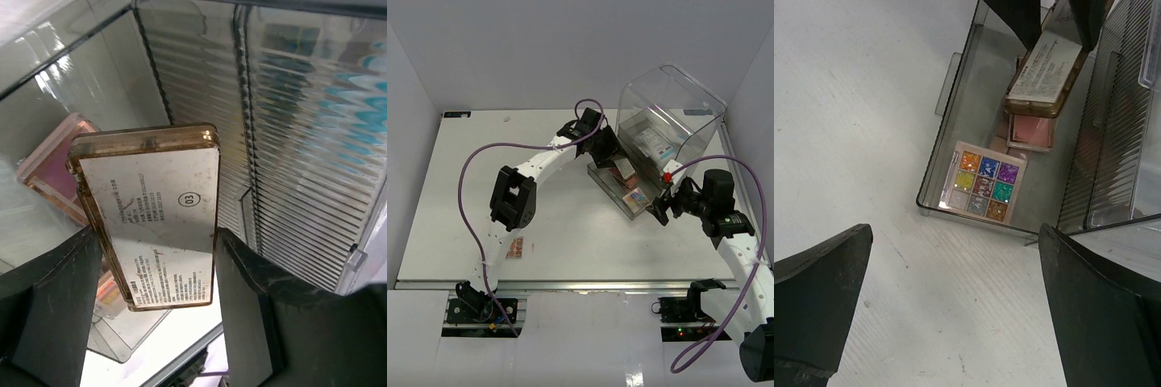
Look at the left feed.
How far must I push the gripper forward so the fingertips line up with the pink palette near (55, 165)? 1.4 inches
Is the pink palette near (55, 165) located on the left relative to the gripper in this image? yes
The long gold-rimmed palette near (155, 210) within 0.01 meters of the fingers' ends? no
